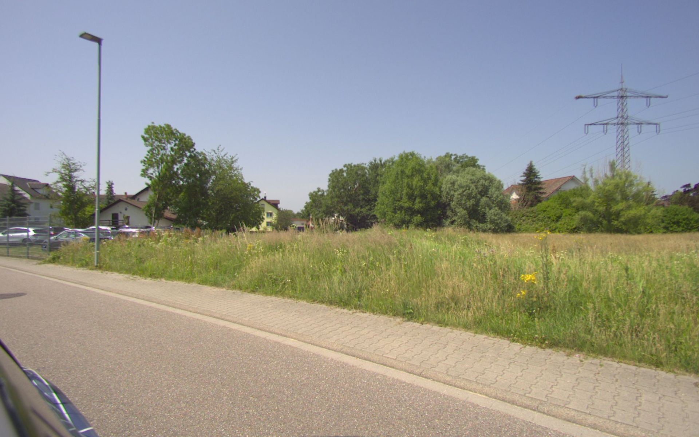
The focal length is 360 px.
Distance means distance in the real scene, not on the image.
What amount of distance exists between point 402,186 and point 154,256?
36.5 metres

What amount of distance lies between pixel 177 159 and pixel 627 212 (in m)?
61.5

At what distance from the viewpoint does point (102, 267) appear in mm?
11805

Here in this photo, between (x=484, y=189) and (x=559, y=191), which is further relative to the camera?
(x=559, y=191)

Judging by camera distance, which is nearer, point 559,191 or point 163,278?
point 163,278

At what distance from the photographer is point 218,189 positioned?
53.1 m

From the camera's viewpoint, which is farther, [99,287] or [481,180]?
[481,180]

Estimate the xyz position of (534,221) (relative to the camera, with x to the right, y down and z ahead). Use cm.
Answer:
(2870, 70, 5463)

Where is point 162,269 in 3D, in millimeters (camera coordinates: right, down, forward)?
(-4984, 1390, 9944)

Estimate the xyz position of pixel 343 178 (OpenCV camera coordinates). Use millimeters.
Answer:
(-91, -5466, 53255)

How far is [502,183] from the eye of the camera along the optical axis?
1860 inches

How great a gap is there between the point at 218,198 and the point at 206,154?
7873mm

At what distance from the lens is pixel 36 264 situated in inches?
589

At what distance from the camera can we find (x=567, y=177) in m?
71.6

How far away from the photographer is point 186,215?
54.5 metres

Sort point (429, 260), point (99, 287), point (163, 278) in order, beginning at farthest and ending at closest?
point (163, 278)
point (99, 287)
point (429, 260)

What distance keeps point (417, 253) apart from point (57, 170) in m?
61.0

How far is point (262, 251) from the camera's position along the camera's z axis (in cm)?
909

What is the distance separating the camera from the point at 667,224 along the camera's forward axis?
54.3m

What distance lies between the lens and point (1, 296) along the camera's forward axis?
25.9 feet

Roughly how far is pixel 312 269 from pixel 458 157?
5601 cm

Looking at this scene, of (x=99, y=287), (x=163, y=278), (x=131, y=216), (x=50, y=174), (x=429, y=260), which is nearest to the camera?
(x=429, y=260)

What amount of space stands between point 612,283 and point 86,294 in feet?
32.1
